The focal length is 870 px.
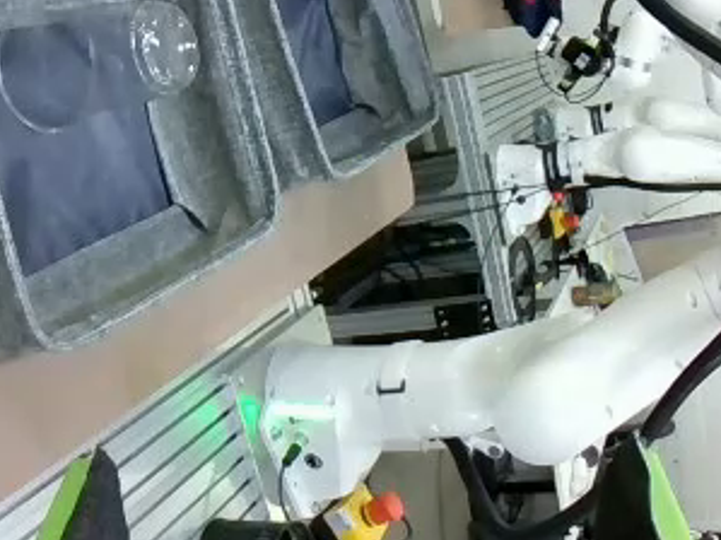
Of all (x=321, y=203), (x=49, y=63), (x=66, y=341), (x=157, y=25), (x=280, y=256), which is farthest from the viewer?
(x=321, y=203)

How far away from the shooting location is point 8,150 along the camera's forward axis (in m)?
0.52

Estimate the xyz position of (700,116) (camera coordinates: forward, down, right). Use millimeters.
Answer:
(1865, -341, 774)

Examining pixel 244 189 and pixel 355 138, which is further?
pixel 355 138

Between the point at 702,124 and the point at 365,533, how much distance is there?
1281mm

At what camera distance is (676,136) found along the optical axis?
1.86 meters

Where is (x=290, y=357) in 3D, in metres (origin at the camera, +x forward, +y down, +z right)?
(1.035, 0.105, -0.082)

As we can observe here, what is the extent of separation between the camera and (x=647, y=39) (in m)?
1.80

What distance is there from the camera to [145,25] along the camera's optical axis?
636mm

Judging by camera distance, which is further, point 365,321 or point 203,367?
point 365,321

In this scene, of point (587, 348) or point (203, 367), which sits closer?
point (587, 348)

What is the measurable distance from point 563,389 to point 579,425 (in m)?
0.04

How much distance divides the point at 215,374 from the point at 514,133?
144.4 cm

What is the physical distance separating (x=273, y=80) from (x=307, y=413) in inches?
16.34

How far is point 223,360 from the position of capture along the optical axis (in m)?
0.97

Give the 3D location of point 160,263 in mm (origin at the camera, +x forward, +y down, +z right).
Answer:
(630, -4, -146)

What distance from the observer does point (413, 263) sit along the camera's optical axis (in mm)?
2457

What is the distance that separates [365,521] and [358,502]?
2.7cm

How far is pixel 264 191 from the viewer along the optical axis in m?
0.67

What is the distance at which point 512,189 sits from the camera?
2.03 metres

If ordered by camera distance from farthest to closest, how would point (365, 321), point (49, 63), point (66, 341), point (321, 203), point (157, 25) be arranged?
point (365, 321) > point (321, 203) > point (157, 25) > point (49, 63) > point (66, 341)

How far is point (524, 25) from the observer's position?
2.48 meters

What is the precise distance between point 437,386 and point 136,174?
1.452 ft
